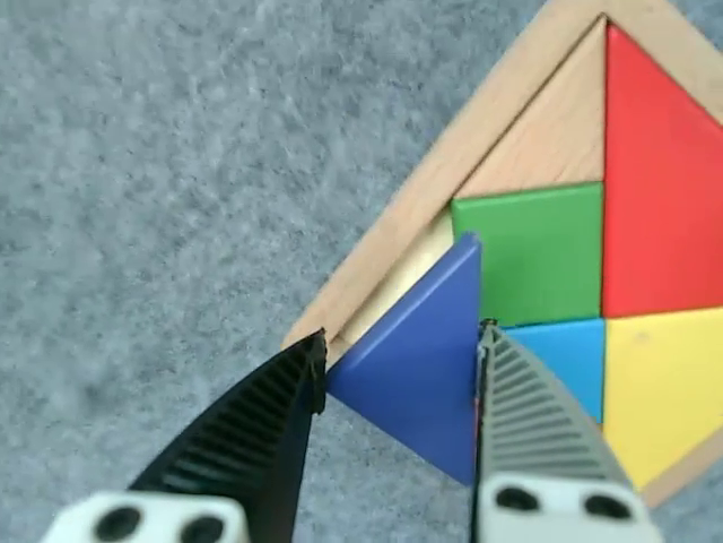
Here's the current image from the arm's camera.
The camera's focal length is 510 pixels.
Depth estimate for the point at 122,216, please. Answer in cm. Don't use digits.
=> fourteen centimetres
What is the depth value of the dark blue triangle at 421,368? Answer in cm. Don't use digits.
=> twelve centimetres
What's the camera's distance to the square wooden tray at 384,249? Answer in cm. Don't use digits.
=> thirteen centimetres
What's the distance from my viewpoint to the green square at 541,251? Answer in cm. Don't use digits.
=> thirteen centimetres
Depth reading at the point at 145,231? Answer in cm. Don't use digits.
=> fourteen centimetres
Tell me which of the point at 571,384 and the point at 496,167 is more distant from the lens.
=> the point at 571,384
